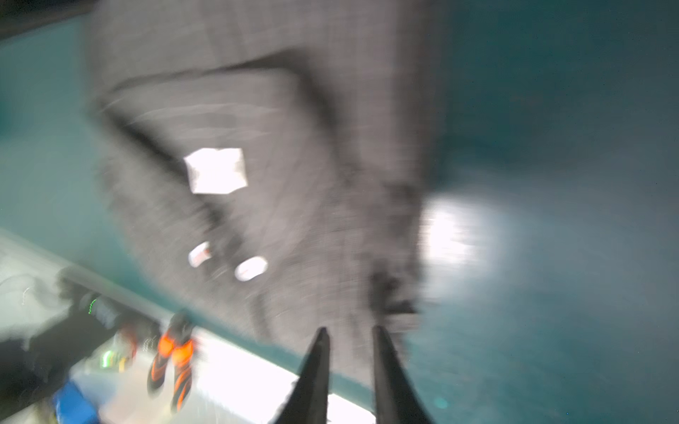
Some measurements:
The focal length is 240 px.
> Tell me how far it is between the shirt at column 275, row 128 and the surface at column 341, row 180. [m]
About 0.039 m.
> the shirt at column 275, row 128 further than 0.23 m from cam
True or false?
False.
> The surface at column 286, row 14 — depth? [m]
About 0.092 m.
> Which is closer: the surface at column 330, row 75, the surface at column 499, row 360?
The surface at column 330, row 75.
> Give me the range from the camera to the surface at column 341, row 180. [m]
About 0.124 m.
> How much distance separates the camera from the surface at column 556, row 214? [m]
About 0.117 m.
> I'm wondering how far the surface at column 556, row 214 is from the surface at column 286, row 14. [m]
About 0.149 m.
